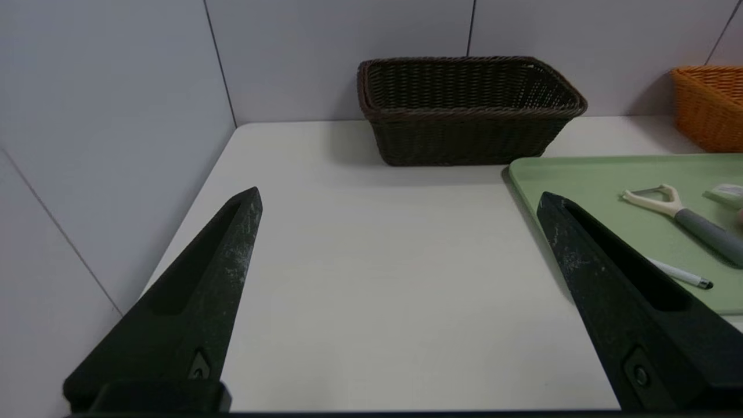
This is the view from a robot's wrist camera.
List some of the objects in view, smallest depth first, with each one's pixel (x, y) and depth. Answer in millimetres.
1. white pen: [700, 282]; 360 mm
2. vegetable peeler: [729, 245]; 383 mm
3. dark brown wicker basket: [492, 110]; 457 mm
4. green tray: [597, 184]; 501 mm
5. orange wicker basket: [709, 98]; 535 mm

